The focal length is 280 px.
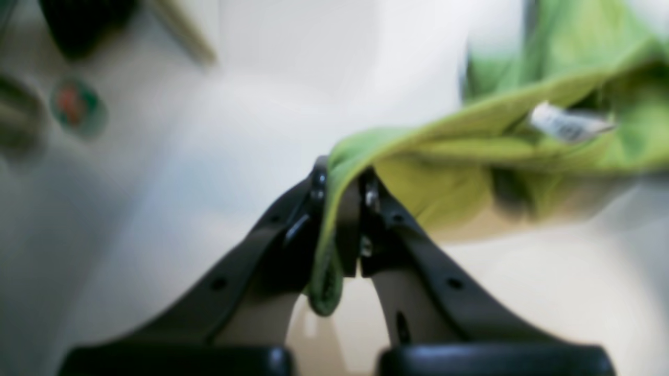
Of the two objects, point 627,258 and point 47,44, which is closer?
point 627,258

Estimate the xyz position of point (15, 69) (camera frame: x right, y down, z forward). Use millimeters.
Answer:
(-419, -158, 356)

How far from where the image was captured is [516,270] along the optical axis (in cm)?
24.5

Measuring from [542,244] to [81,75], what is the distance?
53.6cm

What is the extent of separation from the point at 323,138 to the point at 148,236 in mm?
213

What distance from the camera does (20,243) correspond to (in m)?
0.32

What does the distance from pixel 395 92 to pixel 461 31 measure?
8.9 centimetres

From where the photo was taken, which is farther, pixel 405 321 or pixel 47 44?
pixel 47 44

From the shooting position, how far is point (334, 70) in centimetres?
30.8

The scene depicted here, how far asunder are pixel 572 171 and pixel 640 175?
60 mm

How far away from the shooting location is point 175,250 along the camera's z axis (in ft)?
0.97

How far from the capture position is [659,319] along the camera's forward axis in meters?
0.21

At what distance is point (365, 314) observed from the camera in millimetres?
269

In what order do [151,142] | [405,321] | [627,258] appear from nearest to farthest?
[405,321] < [627,258] < [151,142]

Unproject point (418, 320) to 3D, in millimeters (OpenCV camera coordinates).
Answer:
(19, 31, 67)

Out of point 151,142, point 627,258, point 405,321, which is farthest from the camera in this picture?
point 151,142

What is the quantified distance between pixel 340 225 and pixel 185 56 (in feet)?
1.08

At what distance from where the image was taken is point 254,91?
31.1cm

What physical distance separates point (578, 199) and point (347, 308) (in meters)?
0.23

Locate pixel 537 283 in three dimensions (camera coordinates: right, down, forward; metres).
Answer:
(0.168, 0.079, 0.239)

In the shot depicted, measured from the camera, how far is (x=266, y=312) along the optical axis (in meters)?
0.07

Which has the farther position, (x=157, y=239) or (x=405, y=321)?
(x=157, y=239)

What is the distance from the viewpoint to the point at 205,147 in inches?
12.15
